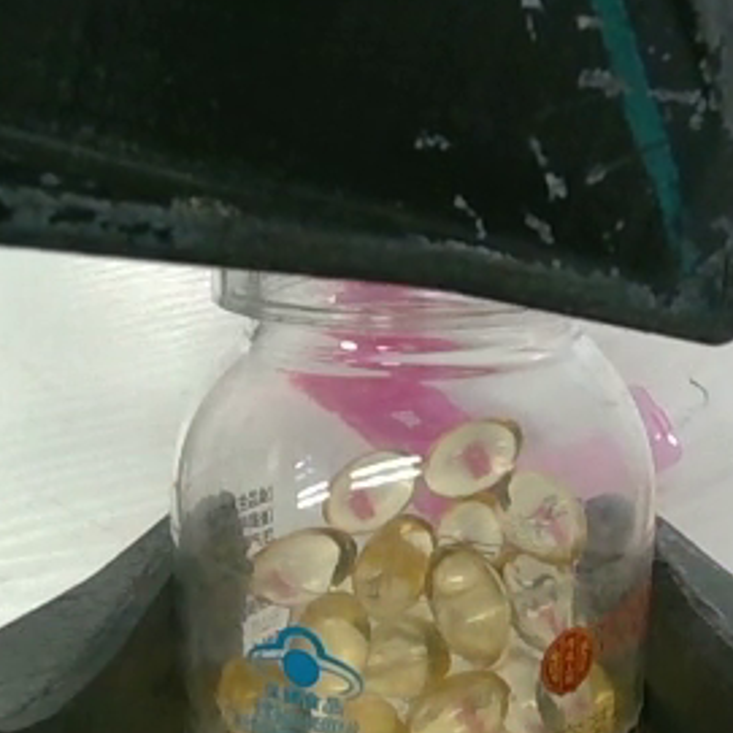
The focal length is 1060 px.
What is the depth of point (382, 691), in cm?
9.4
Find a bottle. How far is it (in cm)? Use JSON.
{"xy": [415, 490], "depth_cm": 9.5}
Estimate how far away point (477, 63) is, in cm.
6.5
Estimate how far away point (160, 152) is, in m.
0.063
